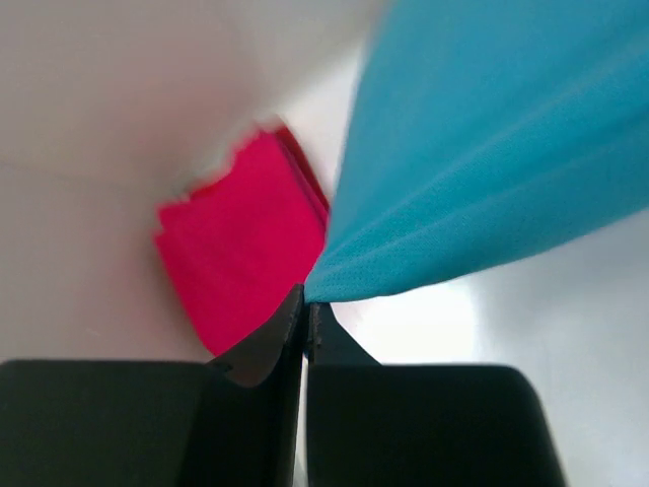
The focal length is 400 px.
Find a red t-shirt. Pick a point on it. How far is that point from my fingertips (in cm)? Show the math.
Where the fingertips would meet: pixel (307, 288), depth ~ 14.9 cm
Red t-shirt: pixel (242, 244), depth ~ 50.1 cm
Forward = object depth - fingertip depth = 50.1 - 14.9 = 35.2 cm
Right of the fingertips ~ -9.6 cm
Down from the fingertips ~ -1.7 cm
Distance = sqrt(forward**2 + right**2 + down**2) = sqrt(35.2**2 + (-9.6)**2 + (-1.7)**2) = 36.5 cm
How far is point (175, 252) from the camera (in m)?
0.547
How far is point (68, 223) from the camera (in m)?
0.464
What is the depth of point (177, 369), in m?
0.033
